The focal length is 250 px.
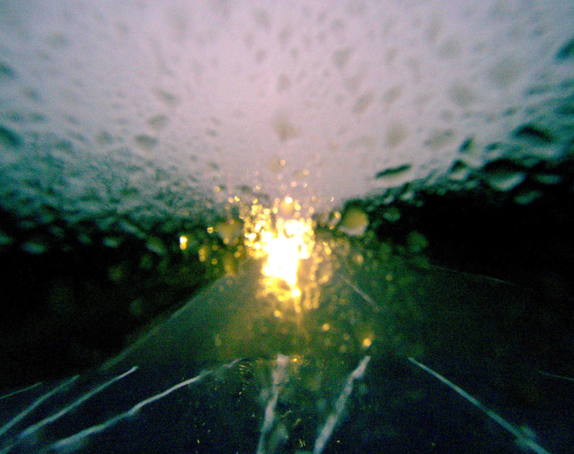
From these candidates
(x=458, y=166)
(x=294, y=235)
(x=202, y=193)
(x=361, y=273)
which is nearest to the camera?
(x=361, y=273)

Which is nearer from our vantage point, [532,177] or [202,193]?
[532,177]

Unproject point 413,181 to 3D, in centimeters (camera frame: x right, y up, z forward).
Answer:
(1095, 393, 2183)

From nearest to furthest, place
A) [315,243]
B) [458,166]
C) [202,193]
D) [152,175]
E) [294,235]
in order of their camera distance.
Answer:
[458,166] → [294,235] → [315,243] → [152,175] → [202,193]

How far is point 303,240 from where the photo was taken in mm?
34724

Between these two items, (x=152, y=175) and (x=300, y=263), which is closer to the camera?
(x=300, y=263)

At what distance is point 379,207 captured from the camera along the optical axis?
28.9 meters

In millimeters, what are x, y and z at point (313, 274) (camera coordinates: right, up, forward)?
(942, -1733, 8953)

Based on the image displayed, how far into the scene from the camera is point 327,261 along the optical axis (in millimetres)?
12567

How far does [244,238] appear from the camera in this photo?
113ft

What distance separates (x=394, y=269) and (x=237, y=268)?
21.8 feet

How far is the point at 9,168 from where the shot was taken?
3579 centimetres

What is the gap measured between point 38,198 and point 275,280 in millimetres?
45836

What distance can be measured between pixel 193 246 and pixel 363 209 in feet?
78.5

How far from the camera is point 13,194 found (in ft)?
114

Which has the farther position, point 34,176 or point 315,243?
point 34,176

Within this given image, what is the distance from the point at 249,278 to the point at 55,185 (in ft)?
148

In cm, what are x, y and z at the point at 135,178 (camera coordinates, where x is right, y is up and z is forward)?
(-3295, 1037, 5392)

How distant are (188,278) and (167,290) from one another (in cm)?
239

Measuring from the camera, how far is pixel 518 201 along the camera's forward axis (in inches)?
463

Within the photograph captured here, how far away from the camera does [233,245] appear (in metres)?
28.1

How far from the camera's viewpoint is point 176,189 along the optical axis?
60.0 metres

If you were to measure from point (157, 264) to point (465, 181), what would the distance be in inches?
731
